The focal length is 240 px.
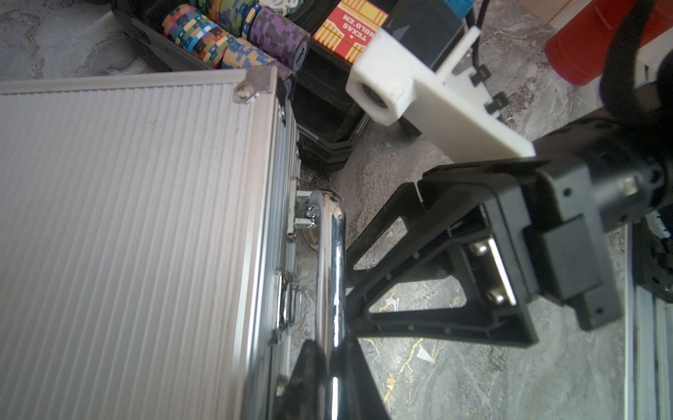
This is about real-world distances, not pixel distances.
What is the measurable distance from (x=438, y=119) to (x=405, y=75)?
2.6 cm

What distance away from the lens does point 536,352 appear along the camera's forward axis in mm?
231

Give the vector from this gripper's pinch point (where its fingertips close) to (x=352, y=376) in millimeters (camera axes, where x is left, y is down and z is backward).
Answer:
(-7, -4, 24)

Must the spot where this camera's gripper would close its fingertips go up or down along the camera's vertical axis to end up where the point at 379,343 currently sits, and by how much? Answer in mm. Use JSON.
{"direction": "down", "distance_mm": 54}

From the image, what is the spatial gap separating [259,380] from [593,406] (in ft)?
1.119

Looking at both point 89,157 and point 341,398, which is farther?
point 89,157

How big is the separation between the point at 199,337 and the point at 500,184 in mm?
124

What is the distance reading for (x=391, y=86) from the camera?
100mm

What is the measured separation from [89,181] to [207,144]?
0.051 meters

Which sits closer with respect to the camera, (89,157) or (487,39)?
(89,157)

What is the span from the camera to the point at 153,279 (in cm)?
8.8

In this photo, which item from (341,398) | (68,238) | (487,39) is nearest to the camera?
(341,398)

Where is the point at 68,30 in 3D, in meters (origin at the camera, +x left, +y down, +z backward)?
(0.244, -0.161, -0.218)

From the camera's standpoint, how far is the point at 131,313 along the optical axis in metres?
0.086

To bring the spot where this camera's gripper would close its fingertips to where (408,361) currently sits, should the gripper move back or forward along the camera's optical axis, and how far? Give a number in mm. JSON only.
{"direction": "forward", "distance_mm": 109}

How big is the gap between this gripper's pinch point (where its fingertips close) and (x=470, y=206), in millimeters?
78

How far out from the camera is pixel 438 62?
9.8cm

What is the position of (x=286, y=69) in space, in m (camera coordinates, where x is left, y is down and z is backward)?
(0.037, -0.112, -0.195)

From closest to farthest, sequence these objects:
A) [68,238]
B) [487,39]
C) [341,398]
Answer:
1. [341,398]
2. [68,238]
3. [487,39]

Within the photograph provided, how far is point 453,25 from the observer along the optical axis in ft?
0.312

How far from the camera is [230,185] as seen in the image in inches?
3.78

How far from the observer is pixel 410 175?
25.7 centimetres

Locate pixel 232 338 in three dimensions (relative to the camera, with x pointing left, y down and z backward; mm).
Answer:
(34, 40, -80)

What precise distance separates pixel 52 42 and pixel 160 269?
0.913ft

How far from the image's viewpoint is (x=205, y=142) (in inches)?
3.90

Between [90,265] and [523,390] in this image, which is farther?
[523,390]
